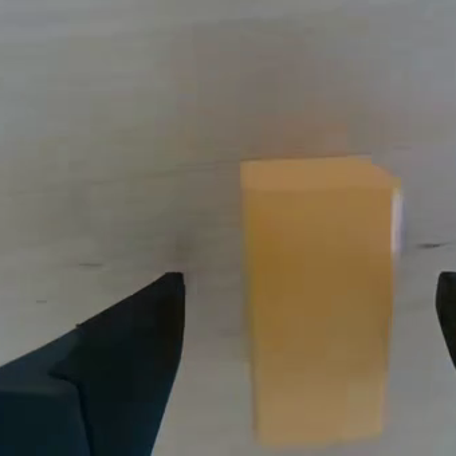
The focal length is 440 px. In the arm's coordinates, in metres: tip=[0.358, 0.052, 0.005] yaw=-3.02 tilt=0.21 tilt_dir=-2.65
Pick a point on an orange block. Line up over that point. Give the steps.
Orange block: pixel (318, 295)
Where the gripper would land: (305, 294)
Error right in the picture ~ -0.002 m
Error up in the picture ~ 0.007 m
Picture right, in the arm's axes = (cos(yaw), sin(yaw)) = (cos(-3.02), sin(-3.02)) = (-0.993, -0.121)
Picture up, in the arm's axes = (-sin(yaw), cos(yaw)) = (0.121, -0.993)
Move = error right * picture right + error up * picture up = -0.002 * (-0.993, -0.121) + 0.007 * (0.121, -0.993) = (0.003, -0.007) m
New position = tip + move = (0.358, 0.052) + (0.003, -0.007) = (0.361, 0.045) m
Length of the move = sqrt(0.003**2 + (-0.007)**2) = 0.008 m
Lined up to begin with (within 0.02 m)? 0.008 < 0.02, so yes
